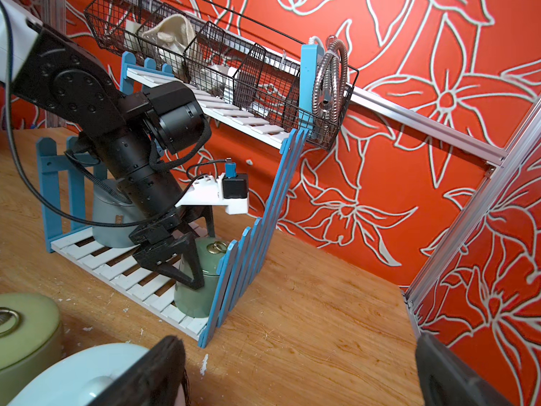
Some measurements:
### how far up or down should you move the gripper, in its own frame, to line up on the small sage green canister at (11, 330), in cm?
Go 8.6 centimeters down.

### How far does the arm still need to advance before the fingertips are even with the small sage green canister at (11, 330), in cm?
Close to 7.4 centimeters.

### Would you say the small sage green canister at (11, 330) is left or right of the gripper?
My answer: left.

